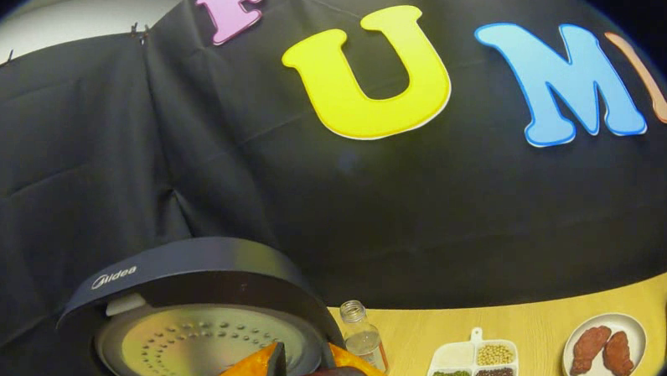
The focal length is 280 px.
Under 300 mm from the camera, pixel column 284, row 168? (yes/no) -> no
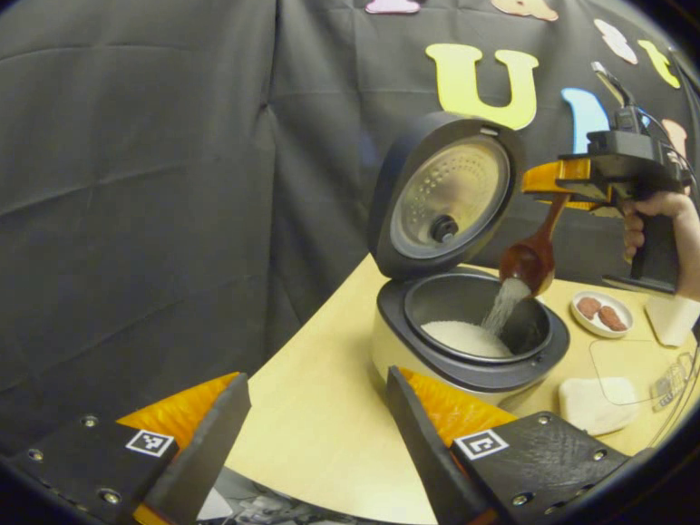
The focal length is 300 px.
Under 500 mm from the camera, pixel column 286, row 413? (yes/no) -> yes
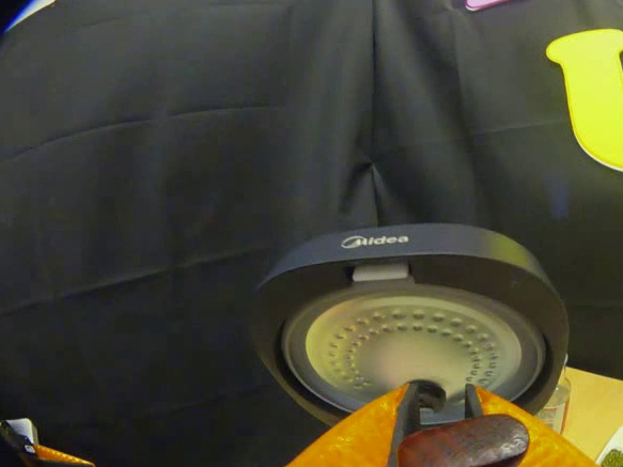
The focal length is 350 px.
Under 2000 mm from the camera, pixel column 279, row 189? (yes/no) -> yes
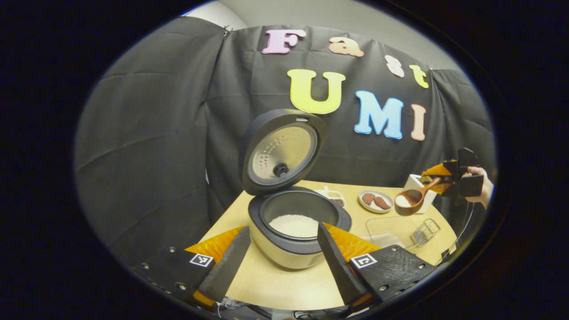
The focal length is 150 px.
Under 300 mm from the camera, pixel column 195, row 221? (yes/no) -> no
